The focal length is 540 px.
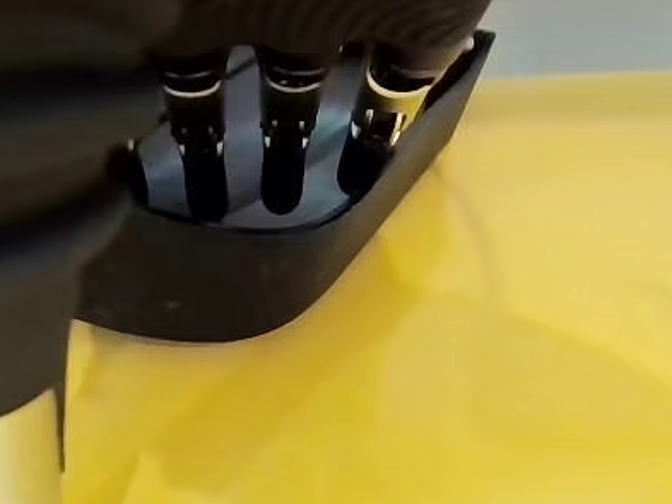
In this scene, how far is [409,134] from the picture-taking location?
183 millimetres

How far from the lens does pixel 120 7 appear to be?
5.9 cm

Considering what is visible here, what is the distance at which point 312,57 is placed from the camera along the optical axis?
0.409 ft

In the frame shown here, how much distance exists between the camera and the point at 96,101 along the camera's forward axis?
2.39 inches

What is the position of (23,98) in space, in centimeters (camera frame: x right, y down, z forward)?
(-3.1, -1.6, 5.2)

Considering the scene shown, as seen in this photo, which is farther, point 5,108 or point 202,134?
point 202,134

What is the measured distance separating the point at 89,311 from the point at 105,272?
0.62 inches

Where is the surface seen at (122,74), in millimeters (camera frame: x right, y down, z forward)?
(-25, -21, 63)

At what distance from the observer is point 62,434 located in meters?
0.081

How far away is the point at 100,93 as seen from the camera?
6.1 centimetres

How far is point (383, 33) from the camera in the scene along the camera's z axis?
9.4cm

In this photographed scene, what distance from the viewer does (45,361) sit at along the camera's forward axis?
0.070m

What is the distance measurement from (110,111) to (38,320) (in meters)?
0.028

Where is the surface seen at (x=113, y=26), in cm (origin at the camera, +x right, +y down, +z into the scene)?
(-2.5, -2.5, 5.9)

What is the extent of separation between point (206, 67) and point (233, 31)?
43 mm

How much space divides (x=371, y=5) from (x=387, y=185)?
3.70 inches

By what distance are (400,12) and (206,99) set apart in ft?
0.203

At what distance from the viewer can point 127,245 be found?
5.81 inches
